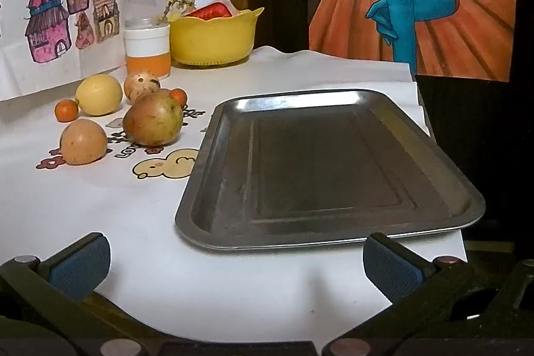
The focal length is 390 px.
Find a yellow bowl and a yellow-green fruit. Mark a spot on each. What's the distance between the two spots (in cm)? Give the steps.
Yellow bowl: pixel (219, 40), depth: about 70.4 cm
Yellow-green fruit: pixel (99, 94), depth: about 48.8 cm
Offset in the image plane: about 19.3 cm
Depth offset = 70.4 - 48.8 = 21.6 cm
Distance = sqrt(offset in the image plane^2 + depth offset^2) = sqrt(19.3^2 + 21.6^2) = 29.0 cm
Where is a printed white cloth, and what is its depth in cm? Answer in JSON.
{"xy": [18, 207], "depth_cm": 28.6}
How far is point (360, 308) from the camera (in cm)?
18.0
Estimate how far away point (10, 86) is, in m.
0.439
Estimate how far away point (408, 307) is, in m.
0.066
